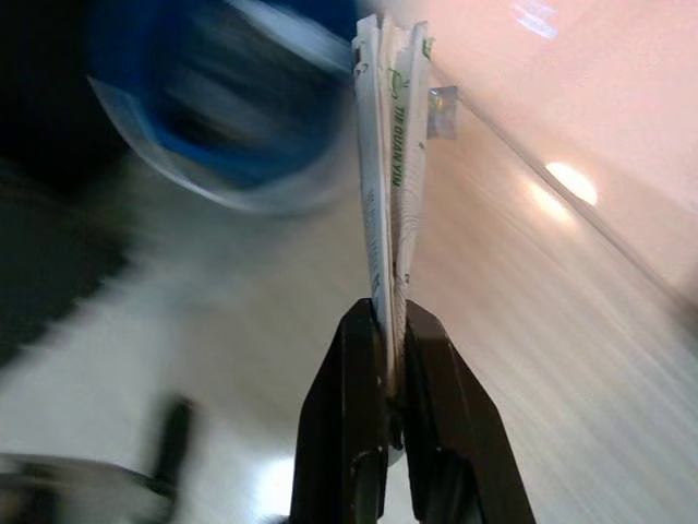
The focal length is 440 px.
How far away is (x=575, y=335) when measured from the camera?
692 millimetres

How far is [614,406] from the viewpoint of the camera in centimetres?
64.9

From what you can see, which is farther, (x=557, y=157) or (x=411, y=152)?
(x=557, y=157)

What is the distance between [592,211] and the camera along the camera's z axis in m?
0.754

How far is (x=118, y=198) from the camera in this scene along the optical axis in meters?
0.845

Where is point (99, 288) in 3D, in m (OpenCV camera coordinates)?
(-0.449, 0.058, 0.785)

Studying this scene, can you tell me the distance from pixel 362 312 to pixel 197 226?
0.796 metres

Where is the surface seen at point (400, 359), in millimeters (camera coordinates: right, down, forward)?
(10, 19, 83)

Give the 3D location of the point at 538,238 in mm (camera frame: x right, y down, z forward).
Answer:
(323, -31, 751)

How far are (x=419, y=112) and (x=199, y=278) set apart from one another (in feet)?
2.527

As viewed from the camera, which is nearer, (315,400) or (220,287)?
(315,400)

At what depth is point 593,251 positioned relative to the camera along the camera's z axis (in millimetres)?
738

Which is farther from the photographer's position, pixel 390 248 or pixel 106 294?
pixel 106 294

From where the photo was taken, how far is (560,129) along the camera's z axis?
31.24 inches

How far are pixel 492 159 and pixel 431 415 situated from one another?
0.779 meters

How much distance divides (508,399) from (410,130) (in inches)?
25.36

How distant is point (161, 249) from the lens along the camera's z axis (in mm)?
827

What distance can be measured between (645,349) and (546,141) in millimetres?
383

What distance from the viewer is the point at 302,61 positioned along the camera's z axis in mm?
639

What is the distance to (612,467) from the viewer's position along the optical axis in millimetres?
623

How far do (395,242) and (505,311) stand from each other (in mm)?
678
